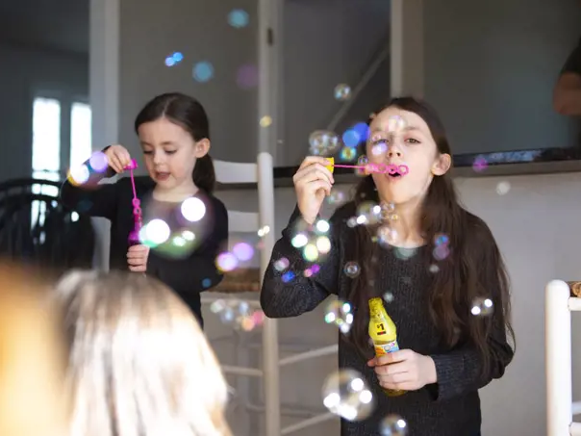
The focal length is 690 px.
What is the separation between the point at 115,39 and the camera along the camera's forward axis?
1.88 m

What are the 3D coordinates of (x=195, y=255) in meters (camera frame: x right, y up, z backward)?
(-0.17, -0.07, -1.27)

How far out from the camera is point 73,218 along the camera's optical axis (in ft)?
6.10

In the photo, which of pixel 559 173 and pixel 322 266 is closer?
pixel 322 266

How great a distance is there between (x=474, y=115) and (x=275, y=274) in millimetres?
2319

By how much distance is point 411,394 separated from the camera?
3.22ft

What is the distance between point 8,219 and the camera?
1.78m

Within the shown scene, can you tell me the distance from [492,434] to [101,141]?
1.22 m

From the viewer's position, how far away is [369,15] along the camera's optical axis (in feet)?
11.3

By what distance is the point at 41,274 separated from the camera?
1.79 m

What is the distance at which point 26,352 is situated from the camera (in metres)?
0.48

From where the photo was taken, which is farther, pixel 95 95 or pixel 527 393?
pixel 95 95

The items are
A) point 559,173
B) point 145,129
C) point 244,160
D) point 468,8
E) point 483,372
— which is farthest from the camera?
point 468,8

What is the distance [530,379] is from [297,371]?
1.96ft

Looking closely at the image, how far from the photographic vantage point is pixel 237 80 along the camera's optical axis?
8.20ft

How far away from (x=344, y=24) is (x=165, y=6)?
1.37 meters

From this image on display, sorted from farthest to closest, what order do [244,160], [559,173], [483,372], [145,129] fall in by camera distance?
[244,160]
[559,173]
[145,129]
[483,372]

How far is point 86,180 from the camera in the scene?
132cm

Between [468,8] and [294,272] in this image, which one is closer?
[294,272]

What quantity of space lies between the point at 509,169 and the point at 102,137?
41.7 inches

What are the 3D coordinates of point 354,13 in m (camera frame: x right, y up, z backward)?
(0.31, 0.98, -3.35)

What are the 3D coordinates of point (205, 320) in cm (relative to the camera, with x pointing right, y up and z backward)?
(-24, -29, -193)

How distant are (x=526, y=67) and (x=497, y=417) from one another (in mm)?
1970
